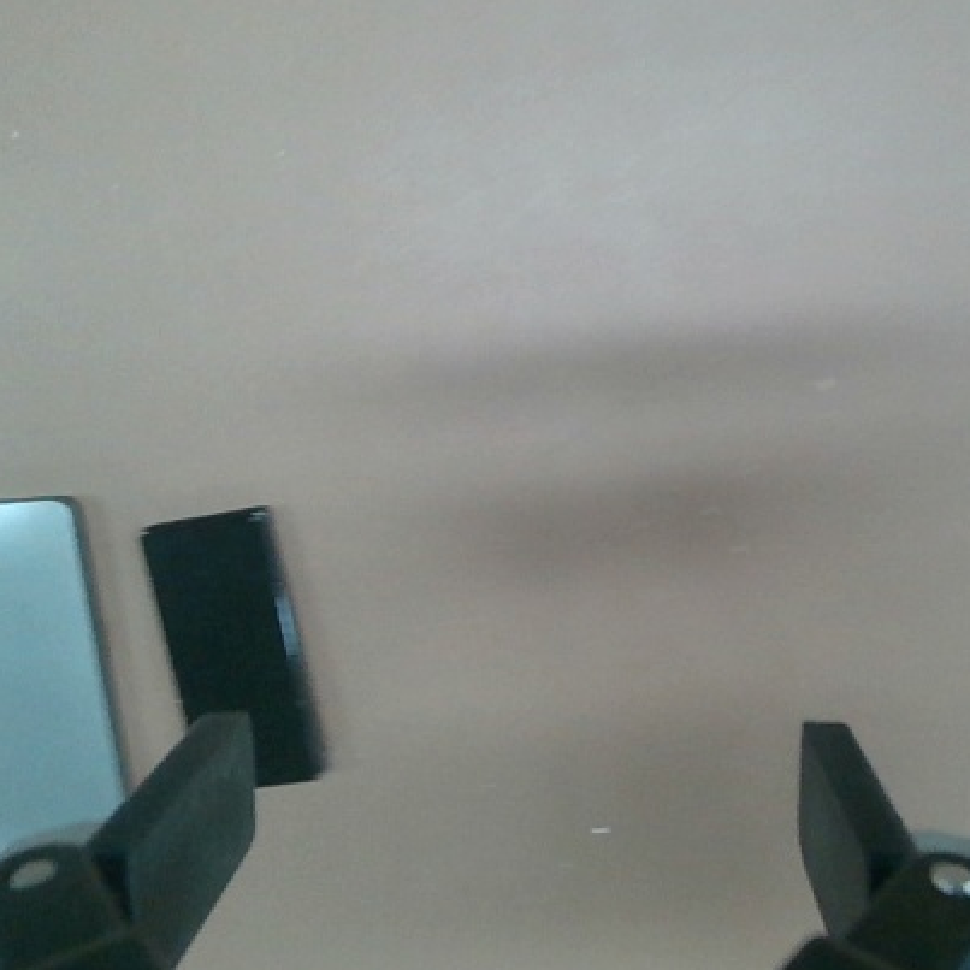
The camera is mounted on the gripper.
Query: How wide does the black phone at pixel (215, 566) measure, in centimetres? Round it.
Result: For the black phone at pixel (215, 566), the width is 7 centimetres.
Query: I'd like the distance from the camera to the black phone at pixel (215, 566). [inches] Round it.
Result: The distance from the camera to the black phone at pixel (215, 566) is 20 inches.
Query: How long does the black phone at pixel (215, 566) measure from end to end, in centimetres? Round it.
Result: The estimate for the length of the black phone at pixel (215, 566) is 16 centimetres.
